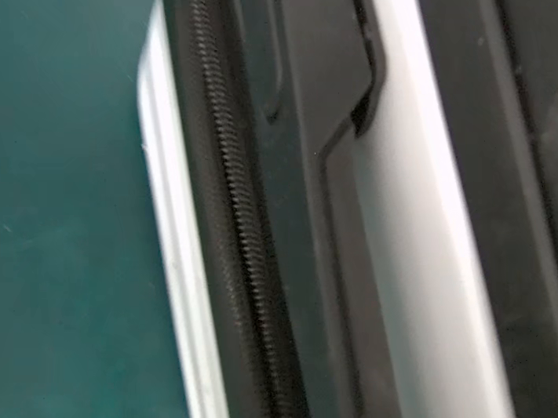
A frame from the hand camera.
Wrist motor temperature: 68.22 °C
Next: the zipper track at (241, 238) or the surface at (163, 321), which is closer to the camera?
the zipper track at (241, 238)
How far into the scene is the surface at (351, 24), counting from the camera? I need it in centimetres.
9.4 centimeters
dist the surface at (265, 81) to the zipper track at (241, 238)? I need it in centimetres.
2.8 centimeters
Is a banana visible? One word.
No
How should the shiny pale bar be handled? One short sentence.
Grip it gently with soft pads to avoid scratching its smooth surface.
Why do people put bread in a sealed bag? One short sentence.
A sealed bag keeps bread from drying out quickly.
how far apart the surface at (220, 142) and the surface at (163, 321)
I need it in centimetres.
14.0 centimeters
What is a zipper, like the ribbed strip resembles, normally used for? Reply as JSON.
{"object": "zipper", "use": "opening and closing a seam"}
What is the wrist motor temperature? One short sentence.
The wrist motor temperature is 68.22 °C.
